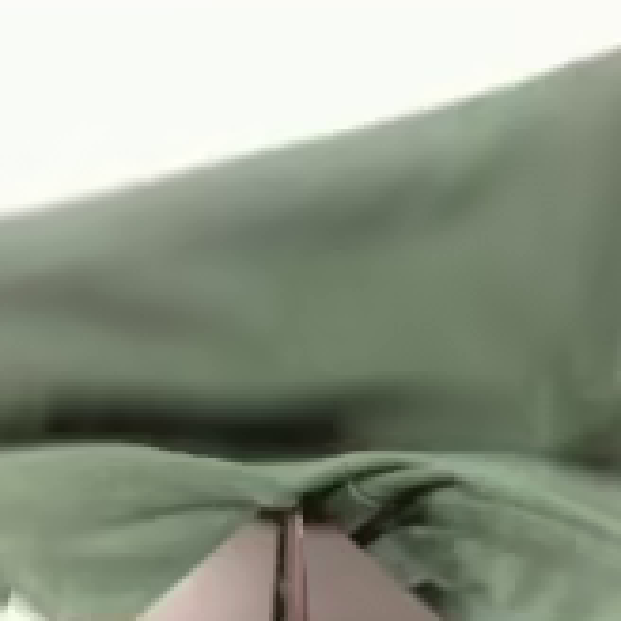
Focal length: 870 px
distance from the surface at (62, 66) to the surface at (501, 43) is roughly 0.196 metres
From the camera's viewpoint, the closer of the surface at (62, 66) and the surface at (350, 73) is the surface at (350, 73).
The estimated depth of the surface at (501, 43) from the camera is 0.320 metres.
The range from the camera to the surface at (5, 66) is 0.406 metres.
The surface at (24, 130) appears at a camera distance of 0.399 metres.
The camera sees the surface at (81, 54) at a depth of 0.392 metres.
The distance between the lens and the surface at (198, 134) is 0.363 metres.
